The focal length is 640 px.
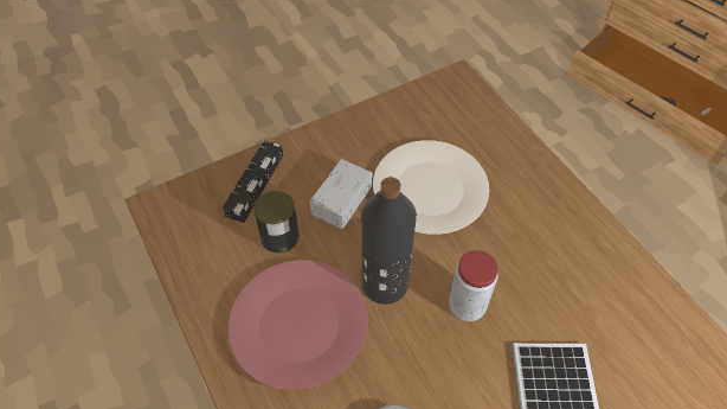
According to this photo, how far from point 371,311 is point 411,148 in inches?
15.16

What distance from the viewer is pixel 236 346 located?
3.692 feet

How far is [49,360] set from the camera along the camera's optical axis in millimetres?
1861

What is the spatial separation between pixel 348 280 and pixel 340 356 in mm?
144

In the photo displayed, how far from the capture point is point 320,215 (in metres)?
1.283

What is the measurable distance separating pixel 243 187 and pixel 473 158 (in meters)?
0.485

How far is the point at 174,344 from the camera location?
6.190ft

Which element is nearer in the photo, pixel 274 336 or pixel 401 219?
pixel 401 219

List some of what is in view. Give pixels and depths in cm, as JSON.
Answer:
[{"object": "box", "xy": [252, 181], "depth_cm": 130.5}, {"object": "can", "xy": [276, 221], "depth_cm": 116.2}]

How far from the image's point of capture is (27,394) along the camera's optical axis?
1808 mm

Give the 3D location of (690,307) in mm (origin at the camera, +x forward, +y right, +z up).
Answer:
(1182, 611, -192)

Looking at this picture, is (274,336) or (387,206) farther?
(274,336)

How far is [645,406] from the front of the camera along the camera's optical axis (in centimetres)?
108.0

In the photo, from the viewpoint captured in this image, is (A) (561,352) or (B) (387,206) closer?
(B) (387,206)

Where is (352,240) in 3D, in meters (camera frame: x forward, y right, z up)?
(1.267, -0.022, -0.070)

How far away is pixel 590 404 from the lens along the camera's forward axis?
41.91 inches

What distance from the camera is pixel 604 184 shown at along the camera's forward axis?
87.09 inches

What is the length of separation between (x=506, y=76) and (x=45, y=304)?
1802 millimetres
